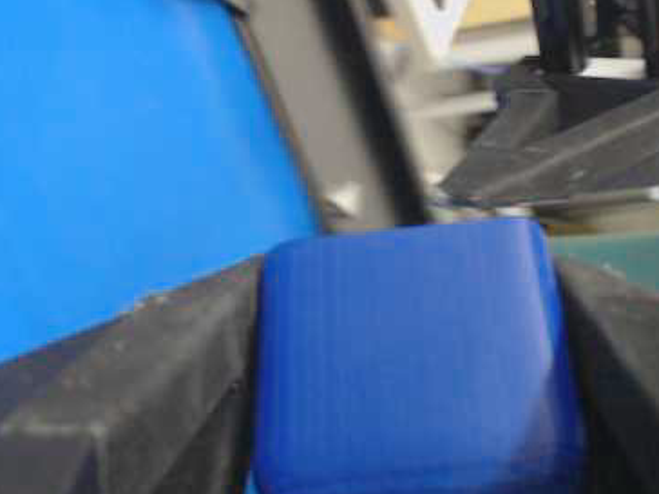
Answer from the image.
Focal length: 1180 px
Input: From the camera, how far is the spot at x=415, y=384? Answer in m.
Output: 0.132 m
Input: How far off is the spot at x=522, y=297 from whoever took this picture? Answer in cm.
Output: 13.9 cm
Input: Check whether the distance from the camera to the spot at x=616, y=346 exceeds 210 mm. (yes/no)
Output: no
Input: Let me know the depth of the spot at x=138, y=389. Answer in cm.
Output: 10.4 cm
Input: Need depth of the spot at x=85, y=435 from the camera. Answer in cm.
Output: 9.3 cm
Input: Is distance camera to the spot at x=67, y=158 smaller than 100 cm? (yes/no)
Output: yes
